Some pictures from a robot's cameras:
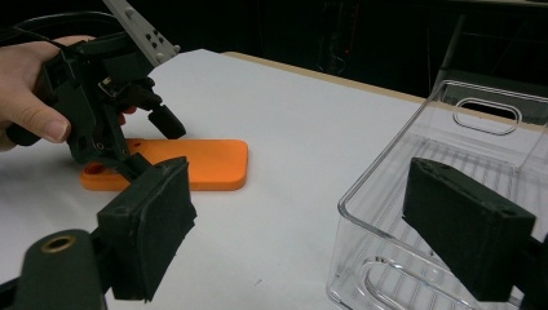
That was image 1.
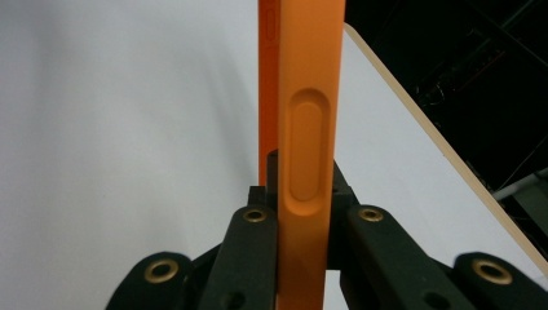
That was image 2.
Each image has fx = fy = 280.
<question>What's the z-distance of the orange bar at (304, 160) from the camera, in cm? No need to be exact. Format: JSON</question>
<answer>{"estimate_cm": 7}</answer>
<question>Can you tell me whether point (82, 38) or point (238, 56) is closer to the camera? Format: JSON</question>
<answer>{"estimate": "point (82, 38)"}</answer>
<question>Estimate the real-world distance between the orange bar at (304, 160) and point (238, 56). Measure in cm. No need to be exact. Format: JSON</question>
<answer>{"estimate_cm": 29}</answer>
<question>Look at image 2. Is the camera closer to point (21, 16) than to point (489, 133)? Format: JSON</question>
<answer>{"estimate": true}</answer>
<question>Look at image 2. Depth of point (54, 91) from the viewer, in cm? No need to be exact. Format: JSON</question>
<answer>{"estimate_cm": 20}</answer>
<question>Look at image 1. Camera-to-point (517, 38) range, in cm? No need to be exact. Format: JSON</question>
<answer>{"estimate_cm": 135}</answer>
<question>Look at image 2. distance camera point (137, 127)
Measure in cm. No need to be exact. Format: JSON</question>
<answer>{"estimate_cm": 21}</answer>
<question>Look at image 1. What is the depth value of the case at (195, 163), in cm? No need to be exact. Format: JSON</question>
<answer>{"estimate_cm": 27}</answer>
